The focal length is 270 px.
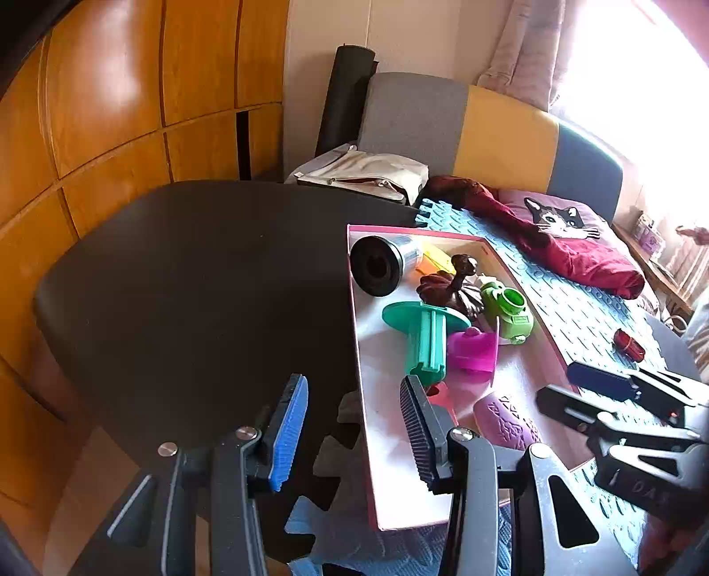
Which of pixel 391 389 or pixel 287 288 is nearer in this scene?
pixel 391 389

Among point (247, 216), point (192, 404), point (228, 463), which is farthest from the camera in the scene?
point (247, 216)

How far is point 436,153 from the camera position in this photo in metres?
0.84

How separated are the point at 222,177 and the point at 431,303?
104.3 cm

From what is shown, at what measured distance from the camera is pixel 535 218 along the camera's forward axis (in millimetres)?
655

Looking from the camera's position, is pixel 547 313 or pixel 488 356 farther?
pixel 547 313

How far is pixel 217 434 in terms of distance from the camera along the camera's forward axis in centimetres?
16.5

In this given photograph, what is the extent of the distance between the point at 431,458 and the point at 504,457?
25 millimetres

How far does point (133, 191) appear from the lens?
53.9 cm

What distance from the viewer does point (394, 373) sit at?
20.5 centimetres

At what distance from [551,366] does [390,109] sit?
996 mm

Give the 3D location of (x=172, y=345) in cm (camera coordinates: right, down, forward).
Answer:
(-17.3, 3.5, 22.0)

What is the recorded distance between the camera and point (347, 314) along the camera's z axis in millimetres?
259

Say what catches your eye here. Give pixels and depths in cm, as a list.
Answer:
- cat cushion (558, 217): 63.4 cm
- beige bag (367, 173): 60.9 cm
- pink-rimmed white box (385, 398): 18.9 cm
- black table (199, 275): 29.8 cm

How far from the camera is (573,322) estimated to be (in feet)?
0.90

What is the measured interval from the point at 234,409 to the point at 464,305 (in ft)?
0.66

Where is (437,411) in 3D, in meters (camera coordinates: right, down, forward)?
(0.030, 0.037, 0.089)

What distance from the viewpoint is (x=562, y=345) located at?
243mm
